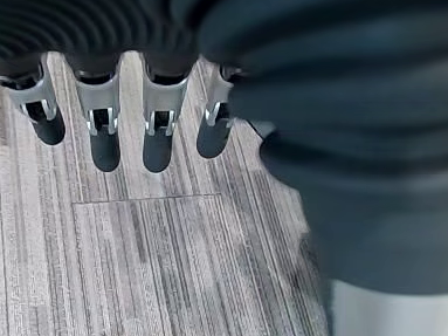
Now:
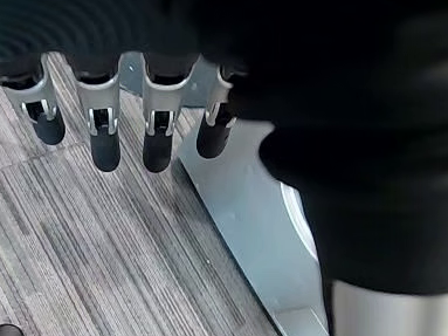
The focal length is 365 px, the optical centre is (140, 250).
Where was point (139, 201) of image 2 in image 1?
[258, 263]
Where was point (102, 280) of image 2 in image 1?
[199, 327]
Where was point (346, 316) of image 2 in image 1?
on the gripper
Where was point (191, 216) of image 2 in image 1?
[309, 293]
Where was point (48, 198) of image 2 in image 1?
[172, 235]
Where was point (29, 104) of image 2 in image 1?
on the gripper
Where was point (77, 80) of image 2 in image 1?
on the gripper
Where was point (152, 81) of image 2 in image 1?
on the gripper
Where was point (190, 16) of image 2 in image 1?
on the gripper
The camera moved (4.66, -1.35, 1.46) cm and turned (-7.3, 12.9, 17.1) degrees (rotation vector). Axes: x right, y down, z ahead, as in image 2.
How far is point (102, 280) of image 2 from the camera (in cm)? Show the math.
Match in image 1: (199, 327)
Lens distortion: small
Without the rotation = (199, 327) rotated by (7.3, -12.9, -17.1) degrees = (130, 271)
Parallax in x = 130 − 102 = 28 px
Pixels from centre = 130 − 140 = -10 px
Depth = (focal length × move right − pixels from centre × move ahead) / parallax = (365 × 4.66 − (-10) × 1.46) / 28 = (1700.9 − (-14.6)) / 28 = 1715.5 / 28 = 61.3 cm
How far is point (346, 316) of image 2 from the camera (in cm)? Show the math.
Match in image 1: it moves with the camera, so can't triangulate
Depth ≈ 7.3 cm
